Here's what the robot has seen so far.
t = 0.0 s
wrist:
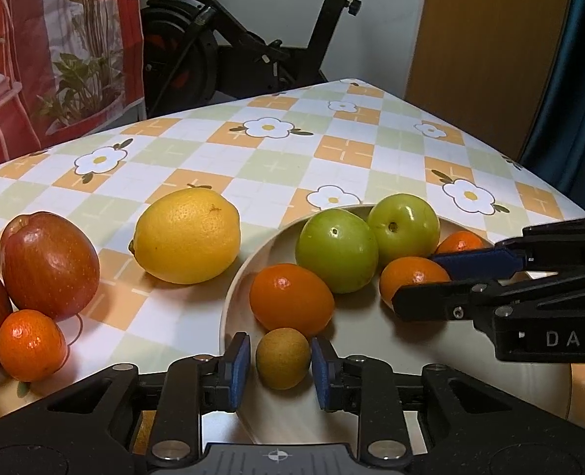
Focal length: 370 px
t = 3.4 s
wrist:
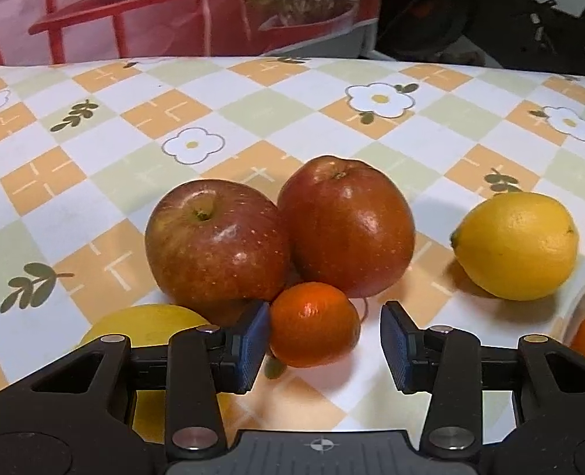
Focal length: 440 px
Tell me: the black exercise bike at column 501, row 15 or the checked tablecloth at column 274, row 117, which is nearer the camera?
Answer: the checked tablecloth
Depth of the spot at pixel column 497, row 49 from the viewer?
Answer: roughly 1.083 m
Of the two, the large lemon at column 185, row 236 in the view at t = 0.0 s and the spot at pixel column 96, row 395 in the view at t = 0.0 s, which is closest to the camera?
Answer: the spot at pixel column 96, row 395 in the view at t = 0.0 s
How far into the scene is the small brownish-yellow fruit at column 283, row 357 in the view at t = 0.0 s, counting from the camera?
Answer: roughly 0.146 m
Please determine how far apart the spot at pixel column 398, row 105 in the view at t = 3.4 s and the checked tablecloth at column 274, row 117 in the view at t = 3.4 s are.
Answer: roughly 0.103 m
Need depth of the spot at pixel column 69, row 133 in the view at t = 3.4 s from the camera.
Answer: roughly 0.308 m
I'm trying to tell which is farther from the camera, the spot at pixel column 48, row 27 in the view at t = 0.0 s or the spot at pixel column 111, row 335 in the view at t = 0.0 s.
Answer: the spot at pixel column 48, row 27 in the view at t = 0.0 s
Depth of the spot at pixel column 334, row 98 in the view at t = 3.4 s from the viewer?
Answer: roughly 0.341 m
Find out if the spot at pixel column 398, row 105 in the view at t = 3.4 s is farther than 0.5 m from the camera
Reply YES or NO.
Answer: NO
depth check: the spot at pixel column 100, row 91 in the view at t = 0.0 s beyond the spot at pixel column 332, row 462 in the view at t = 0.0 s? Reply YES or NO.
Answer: YES
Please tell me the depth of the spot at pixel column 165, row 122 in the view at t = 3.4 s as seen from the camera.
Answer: roughly 0.316 m
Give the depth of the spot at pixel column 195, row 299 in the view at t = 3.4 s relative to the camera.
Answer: roughly 0.169 m
